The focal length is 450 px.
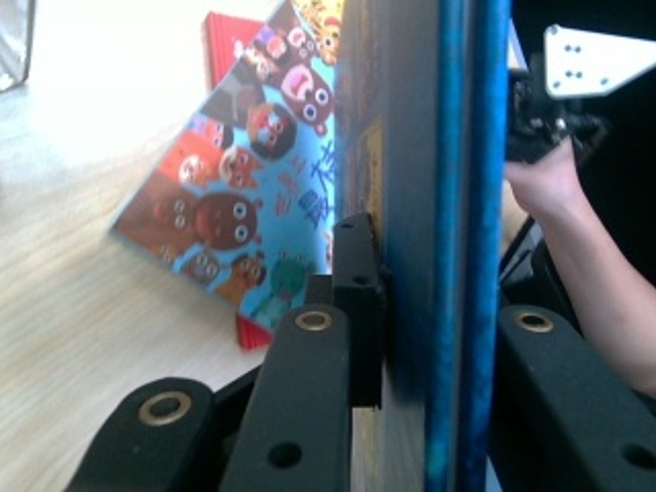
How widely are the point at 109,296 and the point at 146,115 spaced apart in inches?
4.79

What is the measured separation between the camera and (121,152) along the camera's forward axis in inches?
11.64

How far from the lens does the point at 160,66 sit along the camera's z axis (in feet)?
1.017

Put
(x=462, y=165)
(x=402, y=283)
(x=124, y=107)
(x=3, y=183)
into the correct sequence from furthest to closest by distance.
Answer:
(x=124, y=107)
(x=3, y=183)
(x=402, y=283)
(x=462, y=165)

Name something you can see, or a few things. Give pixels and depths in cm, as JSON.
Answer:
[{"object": "animal book", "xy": [247, 173], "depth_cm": 32.2}]

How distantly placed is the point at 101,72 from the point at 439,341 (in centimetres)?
30.4

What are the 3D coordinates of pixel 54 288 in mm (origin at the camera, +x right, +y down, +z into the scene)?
(-164, 25, 274)

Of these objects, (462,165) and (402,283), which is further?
(402,283)

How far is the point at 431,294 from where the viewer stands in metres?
0.063

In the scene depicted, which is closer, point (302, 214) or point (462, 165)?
point (462, 165)

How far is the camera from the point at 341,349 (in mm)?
69

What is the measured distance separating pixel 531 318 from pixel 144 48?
31.3 centimetres

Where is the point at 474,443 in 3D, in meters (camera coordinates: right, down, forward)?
(0.021, 0.029, 0.063)

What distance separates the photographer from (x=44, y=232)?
0.891 feet

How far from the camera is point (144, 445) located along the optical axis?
55mm

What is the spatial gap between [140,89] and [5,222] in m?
0.116

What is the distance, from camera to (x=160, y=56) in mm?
310

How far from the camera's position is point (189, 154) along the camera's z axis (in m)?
0.299
